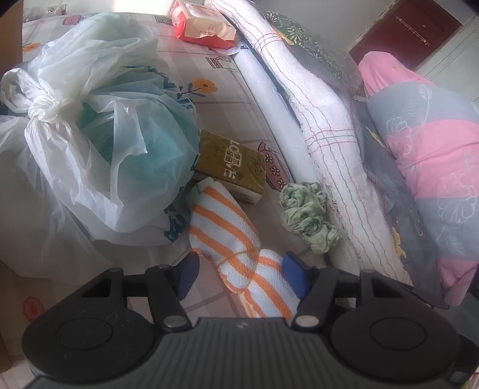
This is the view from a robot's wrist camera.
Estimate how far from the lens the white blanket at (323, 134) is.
I'd estimate 28.8 cm.
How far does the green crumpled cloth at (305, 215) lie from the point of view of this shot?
Depth: 21.5 cm.
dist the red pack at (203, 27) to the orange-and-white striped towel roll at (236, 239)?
It's about 39.1 cm.
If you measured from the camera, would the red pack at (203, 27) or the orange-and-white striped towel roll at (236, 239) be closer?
It's the orange-and-white striped towel roll.
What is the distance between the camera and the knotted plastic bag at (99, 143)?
Depth: 10.4 cm.
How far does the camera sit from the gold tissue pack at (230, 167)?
20.4 cm or so.
